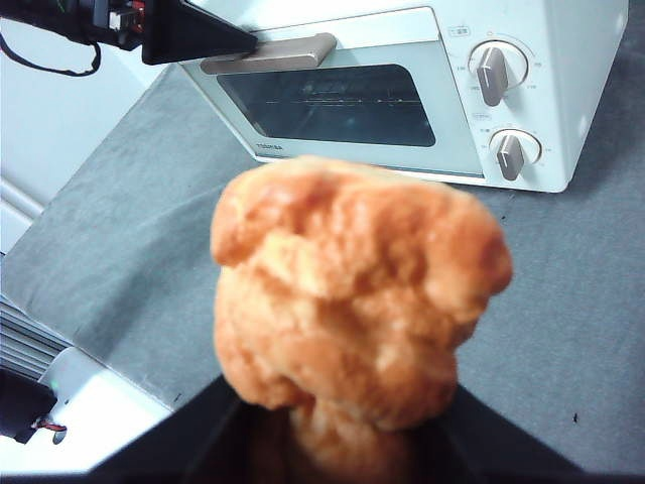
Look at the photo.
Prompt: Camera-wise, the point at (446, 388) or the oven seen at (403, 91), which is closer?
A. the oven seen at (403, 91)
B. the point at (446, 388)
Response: B

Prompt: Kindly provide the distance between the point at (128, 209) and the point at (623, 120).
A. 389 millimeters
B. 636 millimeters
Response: B

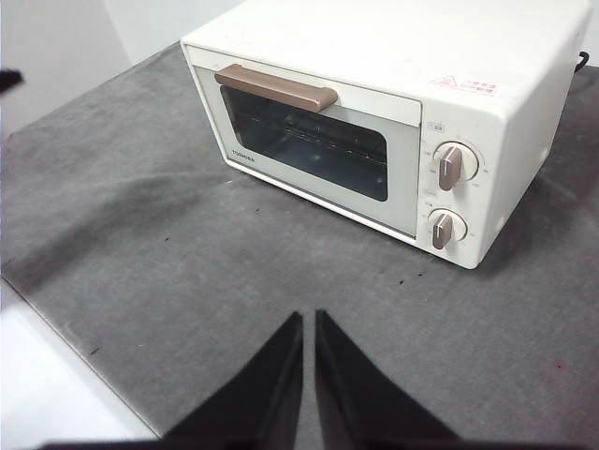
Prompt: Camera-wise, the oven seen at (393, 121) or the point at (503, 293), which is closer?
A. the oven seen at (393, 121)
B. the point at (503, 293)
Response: A

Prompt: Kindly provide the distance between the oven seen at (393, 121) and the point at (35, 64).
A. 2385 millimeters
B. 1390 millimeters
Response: B

